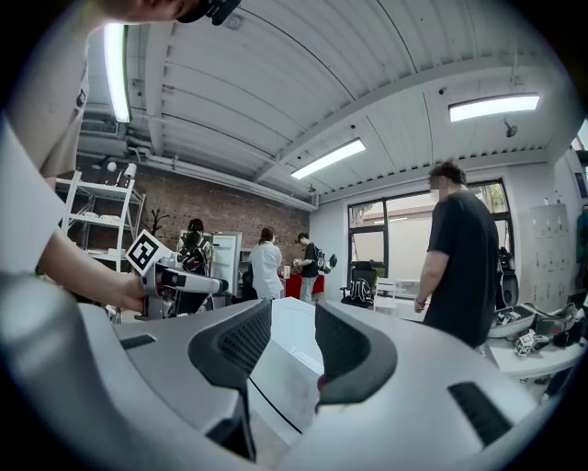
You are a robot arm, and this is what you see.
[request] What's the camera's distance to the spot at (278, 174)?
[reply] 294.1 cm
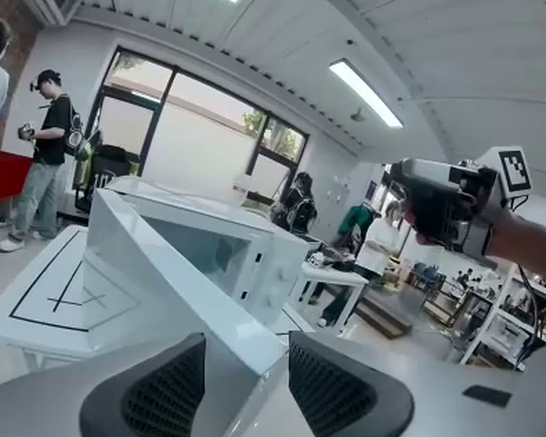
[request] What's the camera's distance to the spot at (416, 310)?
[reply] 358.6 cm
